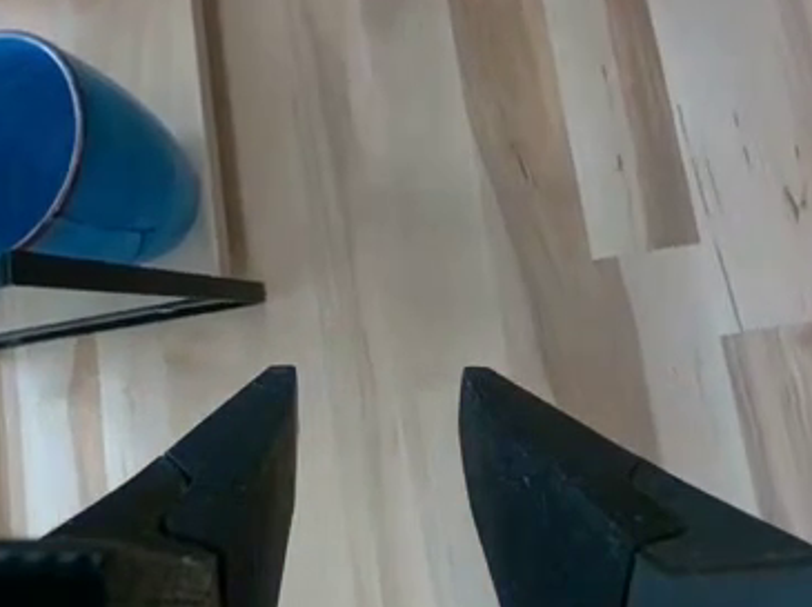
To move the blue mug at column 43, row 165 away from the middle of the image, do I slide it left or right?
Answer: left
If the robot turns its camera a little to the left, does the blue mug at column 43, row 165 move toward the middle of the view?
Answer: yes
